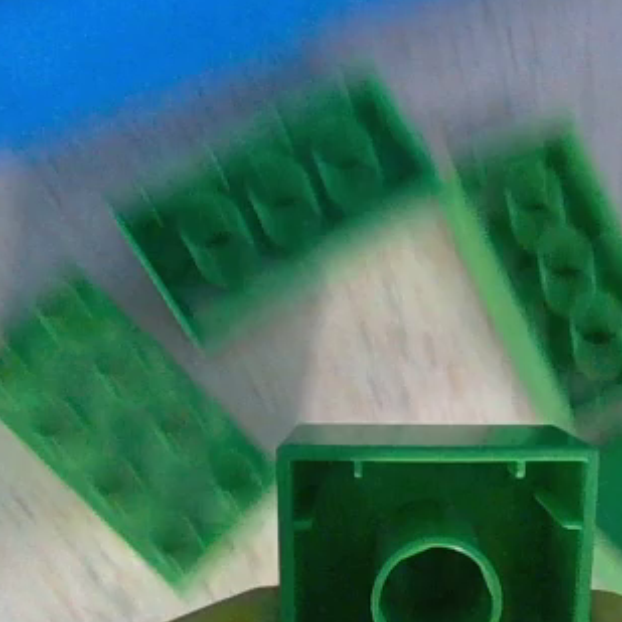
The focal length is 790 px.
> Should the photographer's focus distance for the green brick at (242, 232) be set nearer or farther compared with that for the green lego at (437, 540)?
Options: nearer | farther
farther
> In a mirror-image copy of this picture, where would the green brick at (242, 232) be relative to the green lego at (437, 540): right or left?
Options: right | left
right
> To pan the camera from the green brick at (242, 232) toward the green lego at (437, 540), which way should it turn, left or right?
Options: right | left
right
